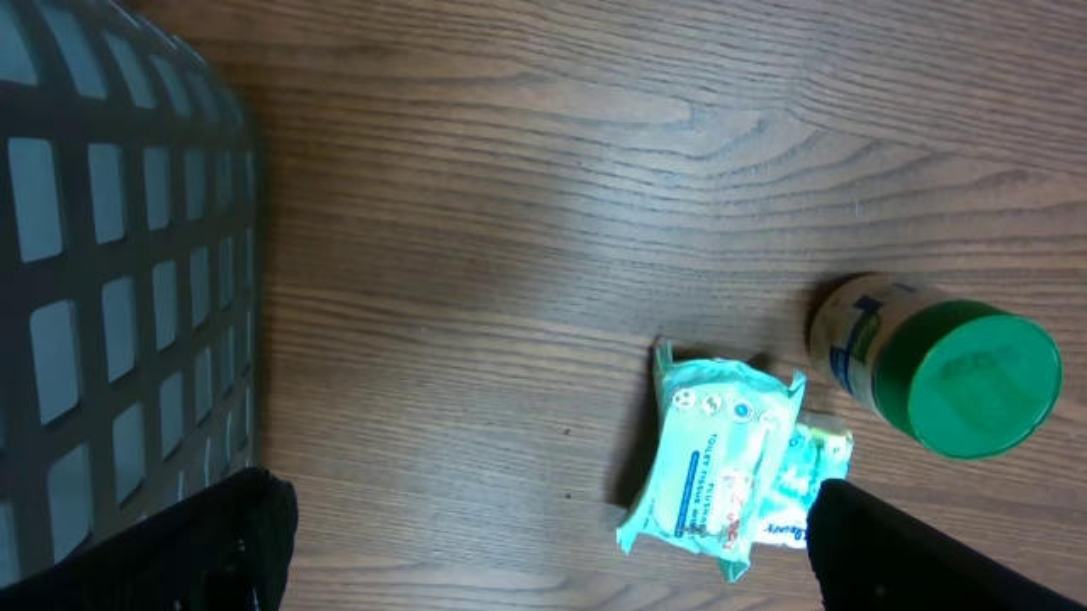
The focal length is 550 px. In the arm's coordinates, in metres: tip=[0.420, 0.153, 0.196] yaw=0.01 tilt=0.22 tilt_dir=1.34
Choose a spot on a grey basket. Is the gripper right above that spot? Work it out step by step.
Grey basket: pixel (129, 162)
Where the gripper would land: (522, 280)
Offset right in the image ≈ -0.102 m
Offset up in the image ≈ 0.057 m
Image right, in the arm's axes = (cos(yaw), sin(yaw)) = (cos(0.01), sin(0.01)) = (1.000, 0.010)
Image up, in the arm's axes = (-sin(yaw), cos(yaw)) = (-0.010, 1.000)
Move = offset right × image right + offset up × image up = -0.102 × (1.000, 0.010) + 0.057 × (-0.010, 1.000) = (-0.103, 0.056) m
New position = tip + move = (0.420, 0.153) + (-0.103, 0.056) = (0.317, 0.209) m
Length of the move = √((-0.103)² + 0.056²) = 0.117 m
Lined up (within 0.02 m)? 0.117 ≥ 0.02, so no
